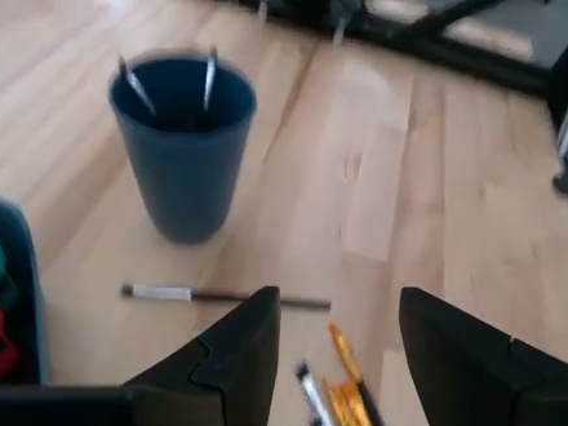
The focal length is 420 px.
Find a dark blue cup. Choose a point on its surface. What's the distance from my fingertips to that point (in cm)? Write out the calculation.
Where the fingertips would meet: at (342, 309), depth ≈ 11.0 cm
Dark blue cup: at (185, 143), depth ≈ 24.5 cm
Ahead = object depth − fingertip depth = 24.5 − 11.0 = 13.5 cm
Right of the fingertips ≈ -8.0 cm
Down from the fingertips ≈ -7.3 cm
Straight-line distance = √(ahead² + right² + down²) = √(13.5² + (-8.0)² + (-7.3)²) = 17.3 cm
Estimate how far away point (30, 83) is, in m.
0.41
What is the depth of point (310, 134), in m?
0.46
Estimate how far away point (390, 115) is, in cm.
50.8
